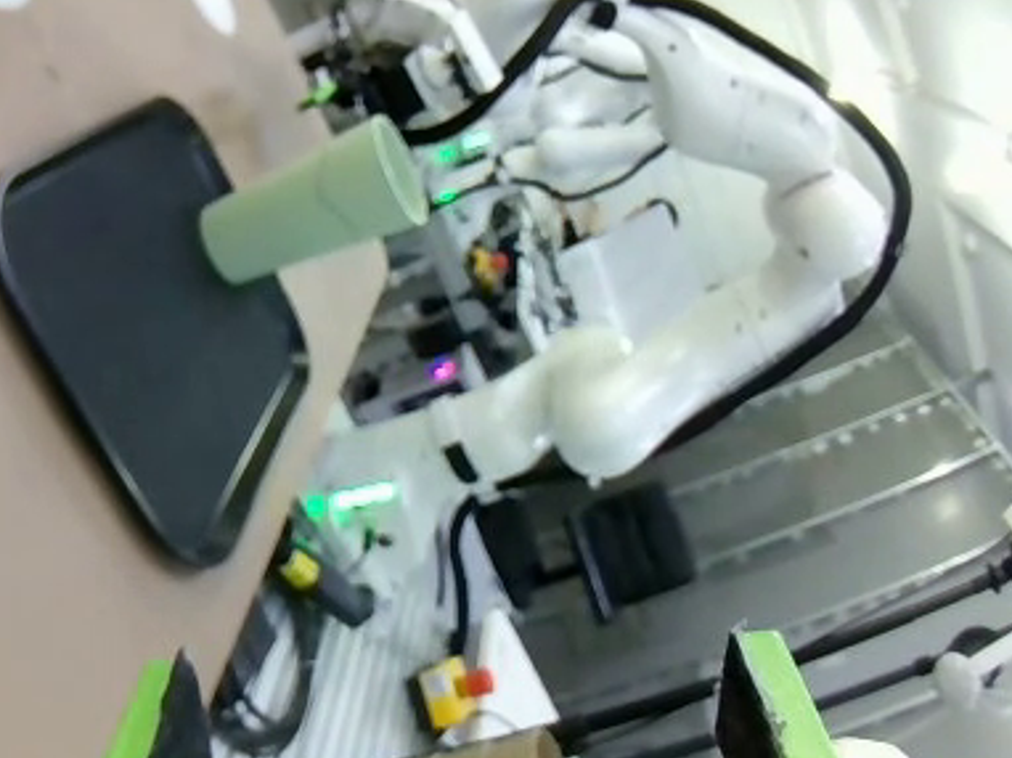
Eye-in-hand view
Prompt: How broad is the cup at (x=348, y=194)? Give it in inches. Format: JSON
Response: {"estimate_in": 2.8}

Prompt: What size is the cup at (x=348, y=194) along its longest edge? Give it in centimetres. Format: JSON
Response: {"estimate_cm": 17.2}

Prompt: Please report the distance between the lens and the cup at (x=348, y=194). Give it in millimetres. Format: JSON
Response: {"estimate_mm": 687}

